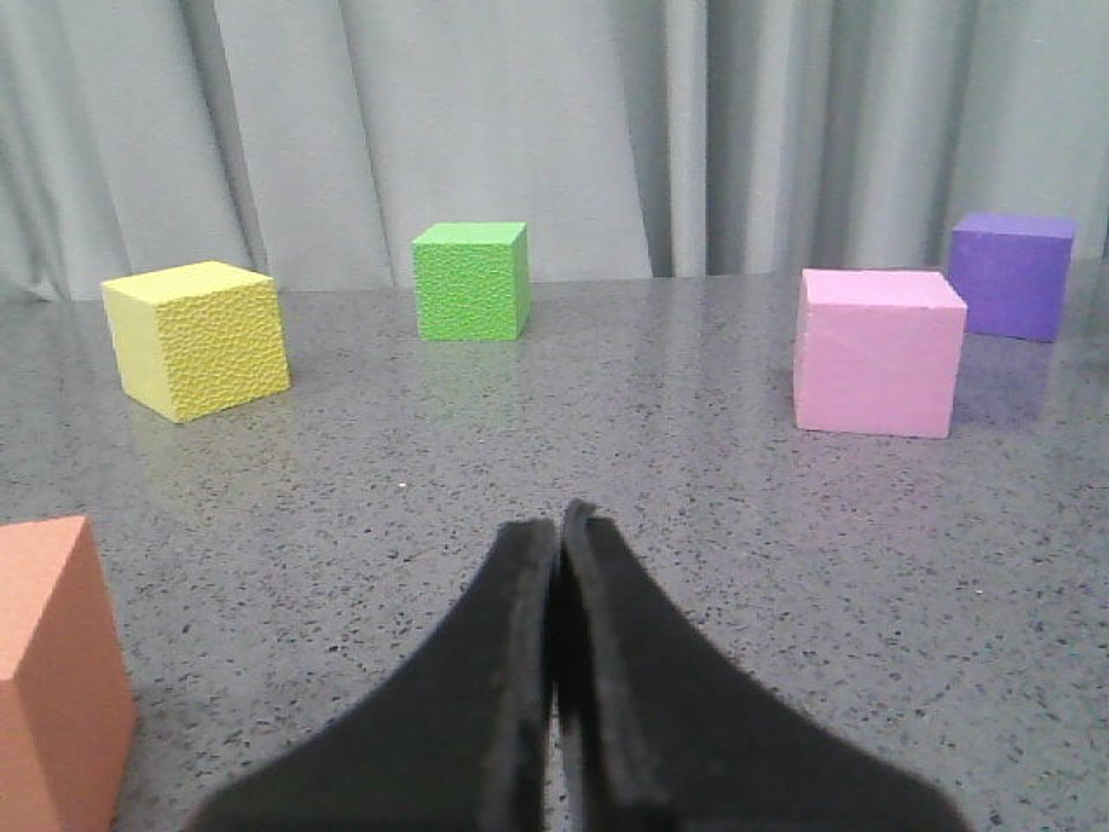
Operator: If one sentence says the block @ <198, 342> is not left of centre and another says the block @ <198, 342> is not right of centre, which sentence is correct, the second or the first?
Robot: the second
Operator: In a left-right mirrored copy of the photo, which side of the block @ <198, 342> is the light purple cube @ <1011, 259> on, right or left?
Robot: left
